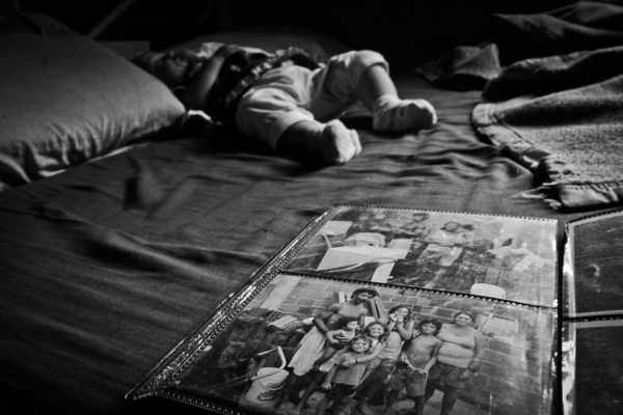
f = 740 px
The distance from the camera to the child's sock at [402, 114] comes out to 1.16 m.
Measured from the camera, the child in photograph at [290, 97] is 1.27 m away.
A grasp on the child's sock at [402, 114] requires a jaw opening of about 0.05 m.
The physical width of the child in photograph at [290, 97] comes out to 0.18 m.
